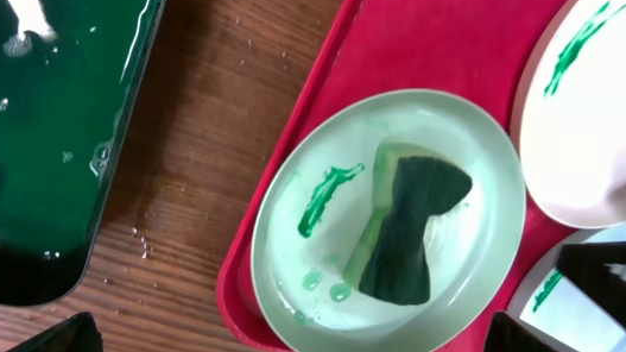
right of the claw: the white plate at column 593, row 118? Yep.
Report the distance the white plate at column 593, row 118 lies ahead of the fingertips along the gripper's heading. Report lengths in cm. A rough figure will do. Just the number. 19
